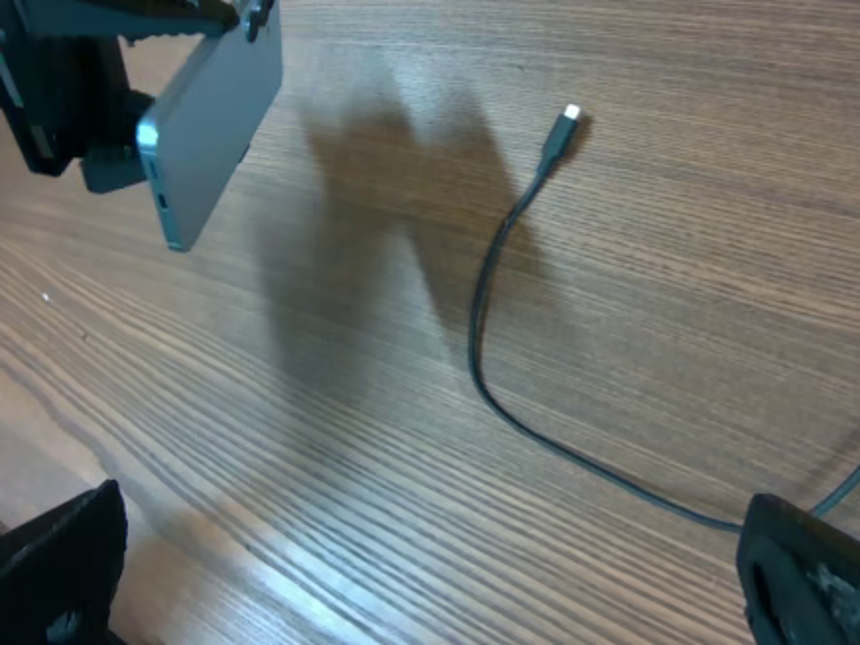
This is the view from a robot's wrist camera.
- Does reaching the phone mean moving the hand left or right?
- left
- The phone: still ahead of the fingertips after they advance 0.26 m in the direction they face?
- no
